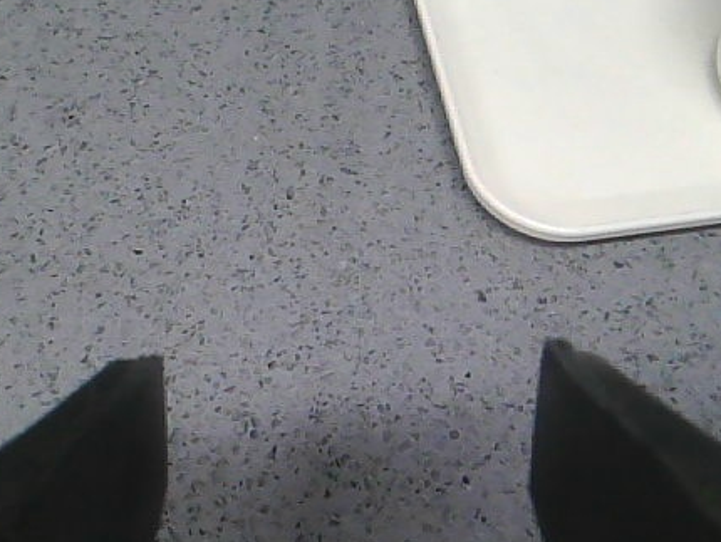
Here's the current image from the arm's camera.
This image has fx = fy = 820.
The distance from the camera to the surface at (292, 317) is 0.27 metres.
The distance from the camera to the surface at (326, 343) is 0.26 metres.
The distance from the camera to the surface at (252, 363) is 0.26 metres.
